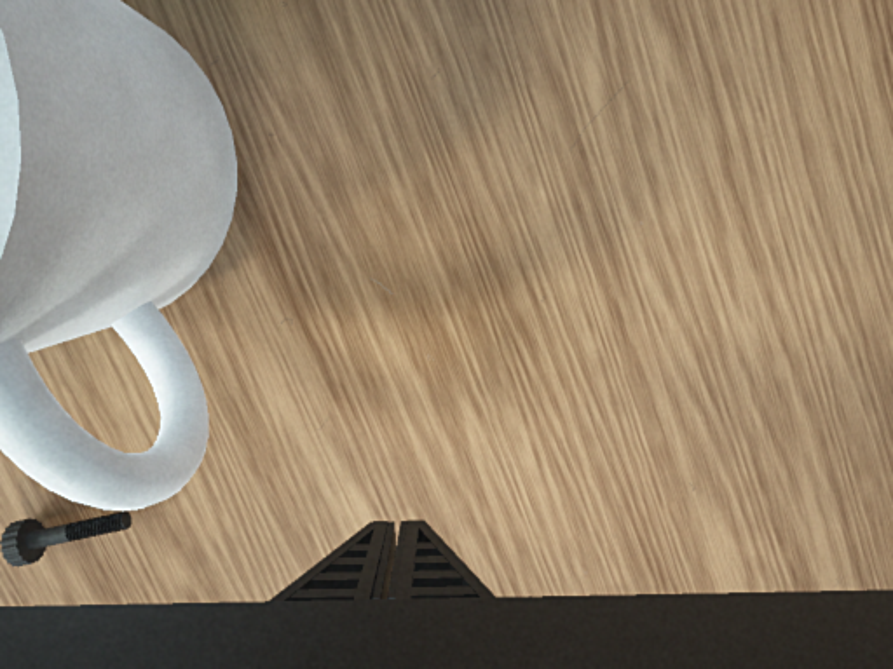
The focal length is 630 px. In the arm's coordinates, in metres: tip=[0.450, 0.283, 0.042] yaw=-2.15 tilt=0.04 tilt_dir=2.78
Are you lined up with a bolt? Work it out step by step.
Bolt: at (35, 537)
Where the gripper would land: (412, 431)
Offset right in the picture ≈ -0.101 m
Offset up in the picture ≈ -0.024 m
Picture right, in the arm's axes = (cos(yaw), sin(yaw)) = (cos(-2.15), sin(-2.15)) = (-0.547, -0.837)
Picture up, in the arm's axes = (-sin(yaw), cos(yaw)) = (0.837, -0.547)
Move = offset right · picture right + offset up · picture up = -0.101 · (-0.547, -0.837) + (-0.024) · (0.837, -0.547) = (0.035, 0.098) m
Target = tip + move = (0.450, 0.283) + (0.035, 0.098) = (0.485, 0.381) m
Length of the move = √(0.035² + 0.098²) = 0.104 m
Lined up (within 0.02 m)? 0.104 ≥ 0.02, so no
